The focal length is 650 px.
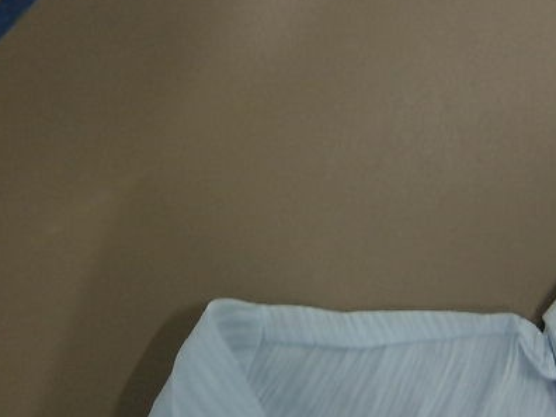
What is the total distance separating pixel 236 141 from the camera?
0.267m

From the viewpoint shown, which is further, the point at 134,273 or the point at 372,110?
the point at 372,110

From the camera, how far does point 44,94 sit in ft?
0.777

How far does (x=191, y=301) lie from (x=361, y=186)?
0.092m

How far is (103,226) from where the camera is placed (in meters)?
0.240

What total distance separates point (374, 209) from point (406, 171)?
2.6 centimetres

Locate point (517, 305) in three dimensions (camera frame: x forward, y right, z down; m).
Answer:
(0.318, 0.116, 0.047)

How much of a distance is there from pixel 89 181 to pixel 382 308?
0.134m

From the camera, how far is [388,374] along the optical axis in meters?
0.281

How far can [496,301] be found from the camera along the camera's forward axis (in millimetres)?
312

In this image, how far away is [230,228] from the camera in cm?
26.1

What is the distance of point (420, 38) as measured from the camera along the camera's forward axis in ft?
1.034

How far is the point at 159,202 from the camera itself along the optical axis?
0.250 metres

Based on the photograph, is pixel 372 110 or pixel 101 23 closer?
pixel 101 23

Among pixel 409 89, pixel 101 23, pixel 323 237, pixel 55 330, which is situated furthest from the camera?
pixel 409 89

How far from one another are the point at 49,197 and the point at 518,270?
220mm

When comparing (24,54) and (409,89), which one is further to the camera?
(409,89)

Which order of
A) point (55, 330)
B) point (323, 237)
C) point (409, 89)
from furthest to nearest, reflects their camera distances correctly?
point (409, 89) → point (323, 237) → point (55, 330)

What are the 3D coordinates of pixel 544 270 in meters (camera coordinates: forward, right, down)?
(0.328, 0.133, 0.031)

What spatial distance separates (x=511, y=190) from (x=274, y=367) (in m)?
0.153

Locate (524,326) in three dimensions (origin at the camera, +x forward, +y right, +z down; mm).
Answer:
(318, 119, 57)

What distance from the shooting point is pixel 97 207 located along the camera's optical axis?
0.787 feet

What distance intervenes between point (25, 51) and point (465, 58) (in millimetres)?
207
